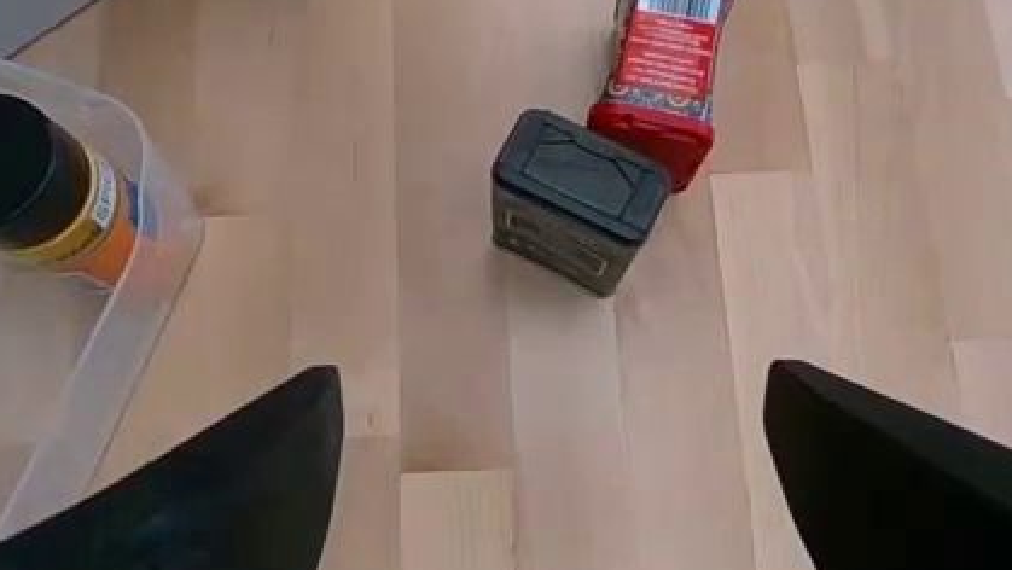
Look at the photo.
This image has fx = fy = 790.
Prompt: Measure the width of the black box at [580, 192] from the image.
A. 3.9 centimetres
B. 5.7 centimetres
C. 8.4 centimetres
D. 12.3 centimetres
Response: B

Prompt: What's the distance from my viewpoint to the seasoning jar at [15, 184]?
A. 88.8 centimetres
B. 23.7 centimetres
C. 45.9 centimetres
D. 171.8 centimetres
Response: B

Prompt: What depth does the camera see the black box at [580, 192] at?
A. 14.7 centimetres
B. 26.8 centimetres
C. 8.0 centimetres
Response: B

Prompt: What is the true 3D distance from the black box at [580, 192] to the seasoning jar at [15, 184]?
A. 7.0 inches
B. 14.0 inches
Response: A

